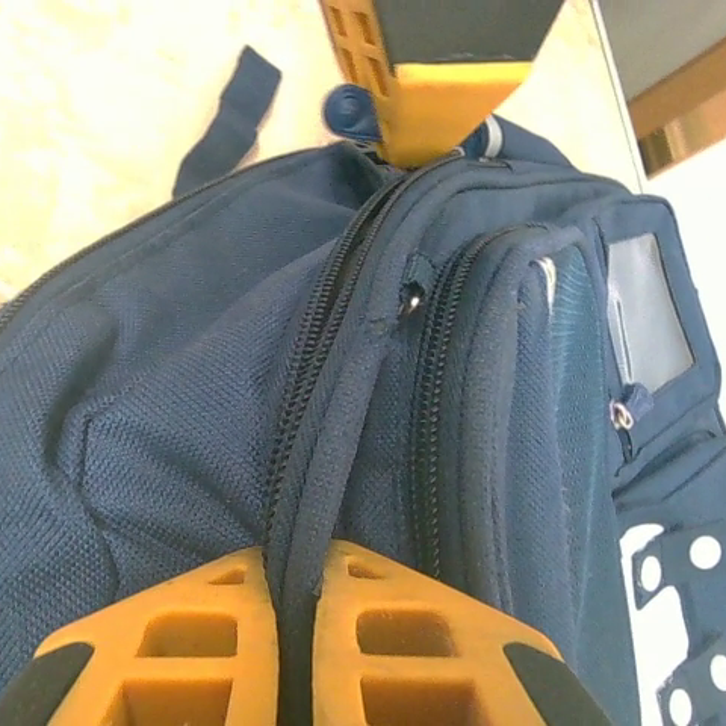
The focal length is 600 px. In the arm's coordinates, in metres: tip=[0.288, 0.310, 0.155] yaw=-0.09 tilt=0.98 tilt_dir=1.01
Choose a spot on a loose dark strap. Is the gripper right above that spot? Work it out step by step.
Loose dark strap: pixel (230, 94)
Spot straight below the gripper: (71, 579)
Offset right in the image ≈ 0.046 m
Offset up in the image ≈ 0.232 m
Image right, in the arm's axes = (cos(yaw), sin(yaw)) = (cos(-0.09), sin(-0.09)) = (0.996, -0.090)
Image up, in the arm's axes = (-sin(yaw), cos(yaw)) = (0.090, 0.996)
Move = offset right × image right + offset up × image up = 0.046 × (0.996, -0.090) + 0.232 × (0.090, 0.996) = (0.067, 0.227) m
Target = tip + move = (0.288, 0.310) + (0.067, 0.227) = (0.355, 0.537) m
Length of the move = √(0.067² + 0.227²) = 0.237 m
Lined up (within 0.02 m)? 0.237 ≥ 0.02, so no
